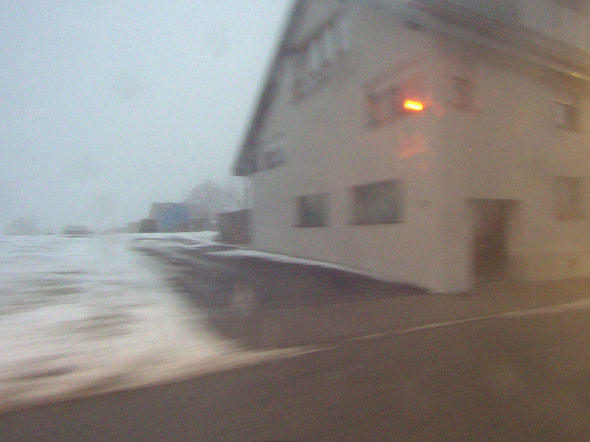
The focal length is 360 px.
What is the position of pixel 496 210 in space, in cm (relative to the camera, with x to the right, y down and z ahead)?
(561, -29, 1043)

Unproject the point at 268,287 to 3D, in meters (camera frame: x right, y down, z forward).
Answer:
(-0.61, 1.45, 8.19)

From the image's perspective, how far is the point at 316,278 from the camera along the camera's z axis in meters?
9.60

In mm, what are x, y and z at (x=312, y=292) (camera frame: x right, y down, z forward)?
(382, 1501, 7941)

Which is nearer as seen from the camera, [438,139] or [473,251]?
[438,139]

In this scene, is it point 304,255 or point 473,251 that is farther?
point 304,255

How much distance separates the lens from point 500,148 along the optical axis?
9714 mm

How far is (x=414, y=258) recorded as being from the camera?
907 centimetres

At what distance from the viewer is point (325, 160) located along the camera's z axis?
1228 cm

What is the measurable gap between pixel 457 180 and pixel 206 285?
6331 mm

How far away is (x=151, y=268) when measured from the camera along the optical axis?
11374 mm

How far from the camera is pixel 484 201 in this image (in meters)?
9.88

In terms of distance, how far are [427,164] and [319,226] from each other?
4.83 m

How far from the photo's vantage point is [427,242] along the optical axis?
8669mm

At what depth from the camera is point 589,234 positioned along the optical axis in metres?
12.1

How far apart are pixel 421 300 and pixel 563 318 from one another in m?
2.34

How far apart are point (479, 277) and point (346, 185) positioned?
436 cm

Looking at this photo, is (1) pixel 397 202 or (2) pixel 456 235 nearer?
(2) pixel 456 235

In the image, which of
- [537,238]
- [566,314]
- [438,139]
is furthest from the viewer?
[537,238]

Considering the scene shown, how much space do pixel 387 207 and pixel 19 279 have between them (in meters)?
8.64

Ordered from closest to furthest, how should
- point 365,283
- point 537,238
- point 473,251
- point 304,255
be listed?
1. point 365,283
2. point 473,251
3. point 537,238
4. point 304,255

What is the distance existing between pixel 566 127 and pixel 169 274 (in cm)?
1280

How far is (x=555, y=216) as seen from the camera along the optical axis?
36.9 ft
